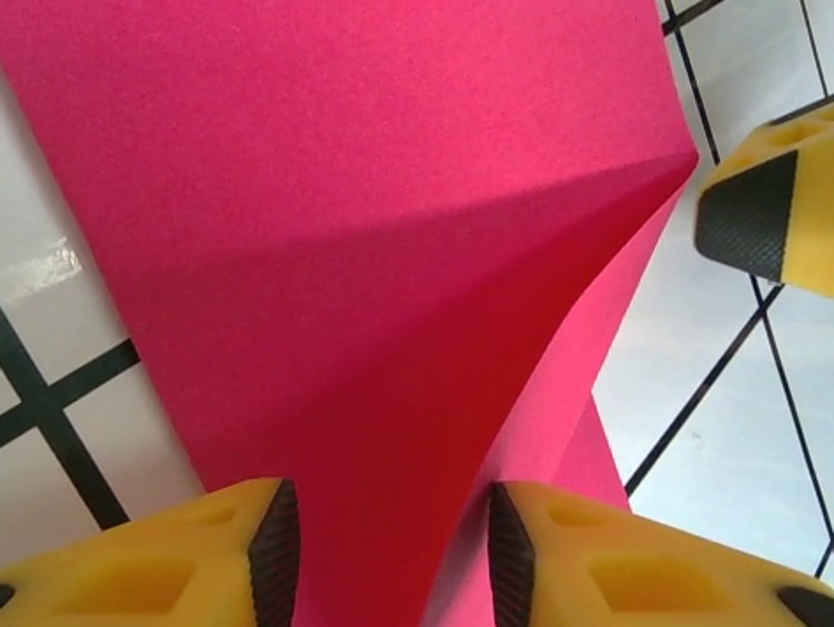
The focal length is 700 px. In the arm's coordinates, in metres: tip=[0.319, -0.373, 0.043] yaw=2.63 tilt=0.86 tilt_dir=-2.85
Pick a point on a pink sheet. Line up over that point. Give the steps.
Pink sheet: at (342, 81)
Where the gripper would land: (285, 478)
Gap right in the image ~ 0.009 m
Gap up in the image ~ 0.070 m
Image right, in the arm's axes = (cos(yaw), sin(yaw)) = (cos(2.63), sin(2.63)) = (-0.872, 0.490)
Image up, in the arm's axes = (-sin(yaw), cos(yaw)) = (-0.490, -0.872)
Move = gap right * image right + gap up * image up = 0.009 * (-0.872, 0.490) + 0.070 * (-0.490, -0.872) = (-0.042, -0.057) m
Target = tip + move = (0.319, -0.373) + (-0.042, -0.057) = (0.277, -0.430) m
Length of the move = sqrt((-0.042)**2 + (-0.057)**2) = 0.071 m
Lined up before the move (within 0.02 m)? 0.071 >= 0.02, so no
